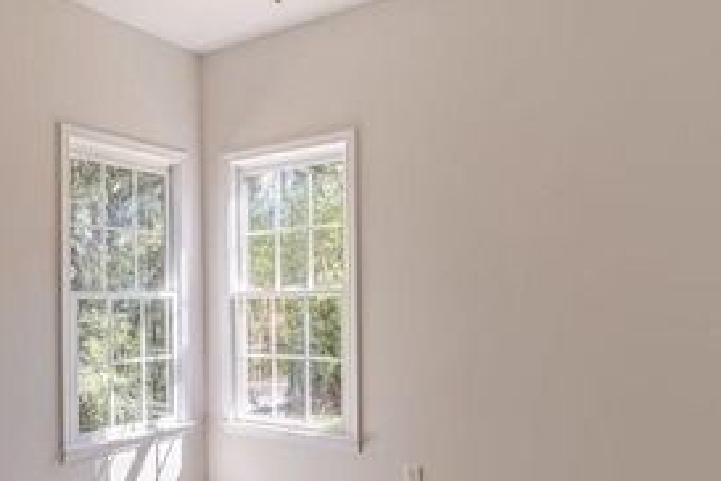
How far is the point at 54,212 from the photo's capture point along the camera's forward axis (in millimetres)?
3318

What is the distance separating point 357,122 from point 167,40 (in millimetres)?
1293

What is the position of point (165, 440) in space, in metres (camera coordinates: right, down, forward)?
(-1.16, 1.17, 3.86)

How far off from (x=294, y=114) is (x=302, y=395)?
5.18ft

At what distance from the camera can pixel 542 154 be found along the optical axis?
3309mm

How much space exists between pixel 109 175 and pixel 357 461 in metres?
2.06

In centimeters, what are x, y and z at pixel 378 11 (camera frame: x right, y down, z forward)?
(5, -115, 377)

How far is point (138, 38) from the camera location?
3.93 meters

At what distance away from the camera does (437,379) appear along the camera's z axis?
11.4 feet

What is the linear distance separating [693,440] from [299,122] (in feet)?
7.90

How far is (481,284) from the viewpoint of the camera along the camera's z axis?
134 inches

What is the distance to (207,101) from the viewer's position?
170 inches

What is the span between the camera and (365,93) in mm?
3779

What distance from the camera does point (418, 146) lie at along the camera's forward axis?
11.8 ft

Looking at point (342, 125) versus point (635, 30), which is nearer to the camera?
point (635, 30)

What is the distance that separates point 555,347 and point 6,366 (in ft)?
8.17

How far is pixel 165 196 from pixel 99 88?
2.49ft

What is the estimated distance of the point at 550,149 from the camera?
3.29 metres

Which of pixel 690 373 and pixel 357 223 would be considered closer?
pixel 690 373

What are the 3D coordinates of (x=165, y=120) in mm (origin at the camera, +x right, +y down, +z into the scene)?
(-1178, -699, 4062)
